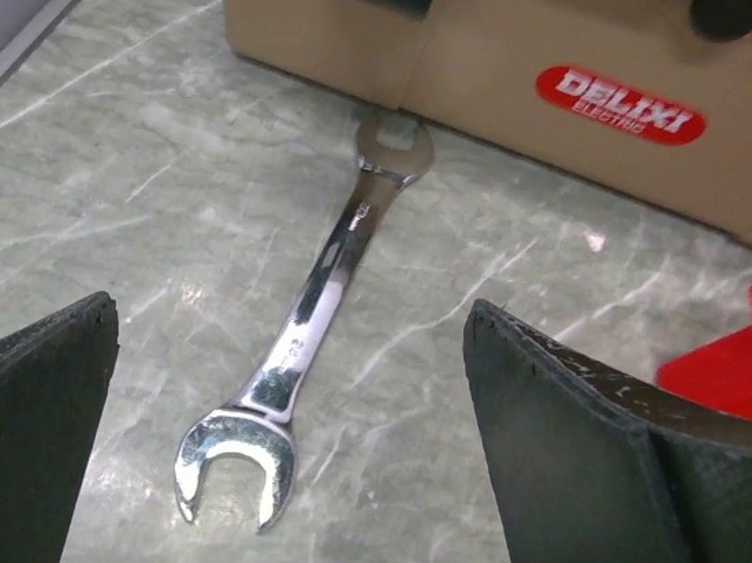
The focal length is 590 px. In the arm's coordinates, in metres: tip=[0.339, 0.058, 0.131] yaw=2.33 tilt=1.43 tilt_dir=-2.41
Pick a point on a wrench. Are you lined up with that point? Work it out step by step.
Wrench: pixel (245, 429)
Where the gripper would land if it went straight down: (256, 416)
Gap right in the picture ≈ -0.004 m
Gap up in the picture ≈ -0.004 m
Picture right, in the arm's axes = (cos(yaw), sin(yaw)) = (cos(2.33), sin(2.33)) = (-0.688, 0.725)
Picture up, in the arm's axes = (-sin(yaw), cos(yaw)) = (-0.725, -0.688)
Move = gap right * picture right + gap up * picture up = -0.004 * (-0.688, 0.725) + (-0.004) * (-0.725, -0.688) = (0.006, 0.000) m
Goal = tip + move = (0.339, 0.058) + (0.006, 0.000) = (0.345, 0.058) m
Length of the move = sqrt(0.006^2 + 0.000^2) = 0.006 m
Lined up (within 0.02 m)? 0.006 < 0.02, so yes
